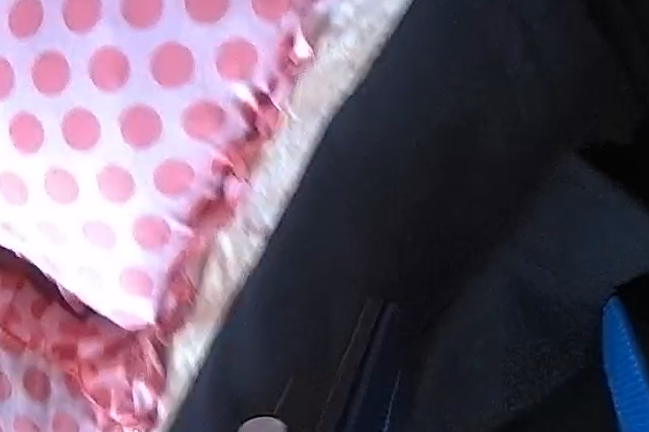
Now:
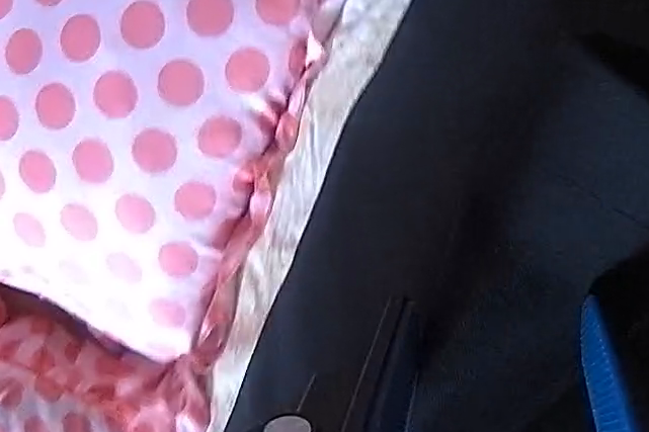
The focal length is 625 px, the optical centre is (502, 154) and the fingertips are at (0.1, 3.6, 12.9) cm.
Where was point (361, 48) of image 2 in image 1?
[346, 53]
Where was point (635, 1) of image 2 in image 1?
[587, 57]
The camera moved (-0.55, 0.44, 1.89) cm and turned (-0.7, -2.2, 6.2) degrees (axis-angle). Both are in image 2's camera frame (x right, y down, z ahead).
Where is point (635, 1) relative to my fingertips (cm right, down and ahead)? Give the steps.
In image 1: (587, 57)
Lens distortion: too large to triangulate
Depth by eye: about 13.6 cm
Right of the camera: about 3.0 cm
Down from the camera: about -3.5 cm
Offset = (right, down, depth) - fingertips = (3.0, -3.5, 13.6) - (0.1, 3.6, 12.9) = (2.9, -7.1, 0.7) cm
Is that point where the fingertips would close? no
